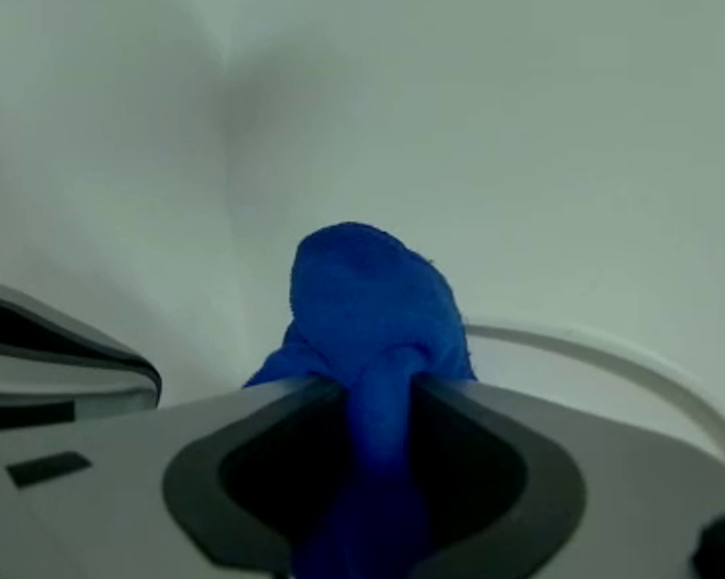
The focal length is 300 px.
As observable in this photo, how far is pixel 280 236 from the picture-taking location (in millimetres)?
529

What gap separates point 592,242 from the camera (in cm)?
27.7

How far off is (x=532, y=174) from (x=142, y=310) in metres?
0.665

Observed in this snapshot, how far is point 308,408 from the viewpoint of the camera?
87 mm

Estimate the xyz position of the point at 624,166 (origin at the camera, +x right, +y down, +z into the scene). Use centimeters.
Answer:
(27.1, -11.3, 23.1)

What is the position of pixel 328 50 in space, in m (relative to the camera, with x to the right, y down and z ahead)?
(-0.053, -0.341, 0.349)

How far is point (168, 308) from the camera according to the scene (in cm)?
55.4

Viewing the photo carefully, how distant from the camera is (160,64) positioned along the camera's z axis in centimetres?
37.1

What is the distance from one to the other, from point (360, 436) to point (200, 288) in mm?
596

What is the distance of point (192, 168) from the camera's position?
49.8 cm

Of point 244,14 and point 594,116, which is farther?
point 244,14

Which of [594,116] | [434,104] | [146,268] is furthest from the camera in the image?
[146,268]

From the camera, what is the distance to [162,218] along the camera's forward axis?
1.601 ft

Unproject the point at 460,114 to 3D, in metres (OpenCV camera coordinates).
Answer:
(0.115, -0.199, 0.300)

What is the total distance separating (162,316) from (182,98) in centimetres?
41.5

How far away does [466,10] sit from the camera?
0.798 feet

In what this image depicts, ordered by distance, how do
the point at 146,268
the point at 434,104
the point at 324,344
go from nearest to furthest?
the point at 324,344 < the point at 434,104 < the point at 146,268

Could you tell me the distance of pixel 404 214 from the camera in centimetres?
38.6

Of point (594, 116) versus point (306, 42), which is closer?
point (594, 116)

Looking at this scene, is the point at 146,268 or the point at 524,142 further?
the point at 146,268

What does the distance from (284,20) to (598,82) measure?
46.9 cm

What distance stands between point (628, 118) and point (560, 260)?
17.0 cm

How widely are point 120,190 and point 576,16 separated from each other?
0.685 m
